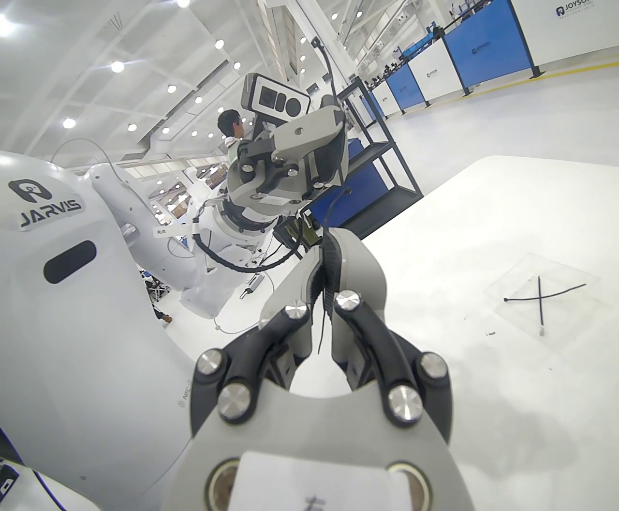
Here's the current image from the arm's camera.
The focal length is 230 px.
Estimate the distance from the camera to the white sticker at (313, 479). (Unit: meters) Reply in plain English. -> It's 0.05m away.
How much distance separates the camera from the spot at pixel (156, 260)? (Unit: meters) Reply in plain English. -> That's 0.39m.
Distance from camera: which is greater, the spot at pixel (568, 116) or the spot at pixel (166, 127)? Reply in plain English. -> The spot at pixel (166, 127) is farther.
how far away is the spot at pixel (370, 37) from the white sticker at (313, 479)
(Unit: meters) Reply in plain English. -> 7.21m or so.
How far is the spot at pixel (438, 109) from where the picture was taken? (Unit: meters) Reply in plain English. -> It's roughly 4.02m from the lens.
